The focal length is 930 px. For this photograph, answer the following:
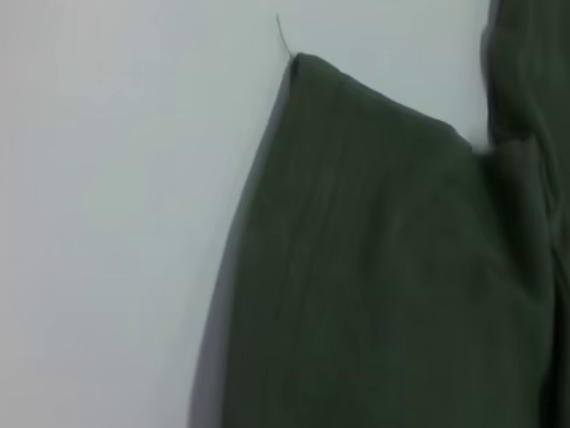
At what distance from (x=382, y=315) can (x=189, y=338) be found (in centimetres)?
5.6

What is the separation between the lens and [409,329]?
232 mm

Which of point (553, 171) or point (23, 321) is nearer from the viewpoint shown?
point (23, 321)

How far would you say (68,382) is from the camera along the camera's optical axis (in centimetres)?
17.3

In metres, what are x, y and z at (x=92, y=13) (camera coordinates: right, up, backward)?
(-0.043, 0.045, -0.209)

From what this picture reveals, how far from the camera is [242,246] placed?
21.0 centimetres

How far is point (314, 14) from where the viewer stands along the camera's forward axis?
25.7cm

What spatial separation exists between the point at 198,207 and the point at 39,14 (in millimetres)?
53

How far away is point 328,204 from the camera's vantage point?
23.1 cm

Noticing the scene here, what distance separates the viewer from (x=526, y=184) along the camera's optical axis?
27.3 centimetres

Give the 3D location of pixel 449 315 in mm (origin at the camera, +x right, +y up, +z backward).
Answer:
(43, -26, -242)

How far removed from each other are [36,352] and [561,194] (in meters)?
0.172

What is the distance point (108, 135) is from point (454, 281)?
0.103 metres

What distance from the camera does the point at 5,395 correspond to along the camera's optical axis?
16.5cm

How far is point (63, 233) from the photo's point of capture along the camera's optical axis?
0.184 metres

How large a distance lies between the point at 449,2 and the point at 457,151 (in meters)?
0.059

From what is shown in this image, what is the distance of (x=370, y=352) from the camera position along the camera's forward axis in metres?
0.221

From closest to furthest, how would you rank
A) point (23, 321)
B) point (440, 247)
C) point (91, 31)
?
point (23, 321), point (91, 31), point (440, 247)

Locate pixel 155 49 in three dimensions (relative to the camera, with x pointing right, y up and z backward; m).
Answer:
(-0.030, 0.038, -0.217)

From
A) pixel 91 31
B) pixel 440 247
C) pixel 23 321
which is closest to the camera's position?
pixel 23 321

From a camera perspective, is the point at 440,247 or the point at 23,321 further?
the point at 440,247

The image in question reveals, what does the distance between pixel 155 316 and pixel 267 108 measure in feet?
0.221
